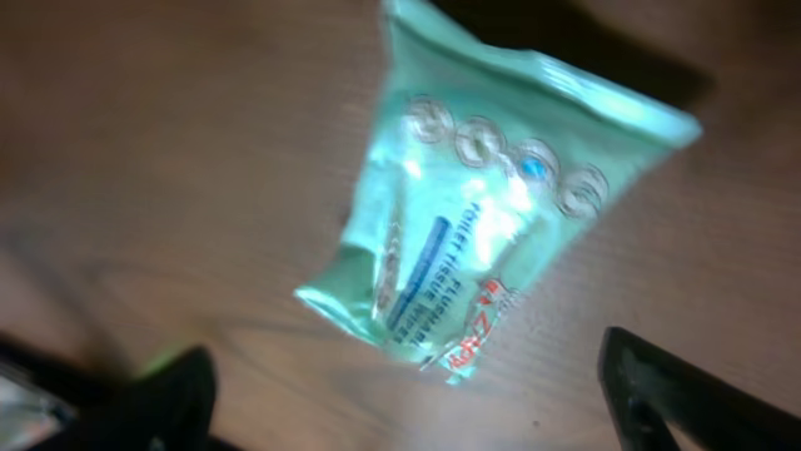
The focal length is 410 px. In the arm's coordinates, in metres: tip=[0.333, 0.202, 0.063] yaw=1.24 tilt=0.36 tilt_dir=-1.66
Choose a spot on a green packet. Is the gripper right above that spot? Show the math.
Green packet: pixel (516, 142)
Where the gripper would land: (466, 222)
Offset right in the picture ~ 0.017 m
Offset up in the picture ~ 0.048 m
Picture right, in the arm's axes = (cos(yaw), sin(yaw)) = (cos(1.24), sin(1.24)) = (0.325, 0.946)
Picture up, in the arm's axes = (-sin(yaw), cos(yaw)) = (-0.946, 0.325)
Move = offset right * picture right + offset up * picture up = 0.017 * (0.325, 0.946) + 0.048 * (-0.946, 0.325) = (-0.040, 0.032) m
Target = tip + move = (0.333, 0.202) + (-0.040, 0.032) = (0.293, 0.234) m
Distance to move = sqrt((-0.040)**2 + 0.032**2) = 0.051 m
Lined up (within 0.02 m)? 0.051 >= 0.02, so no
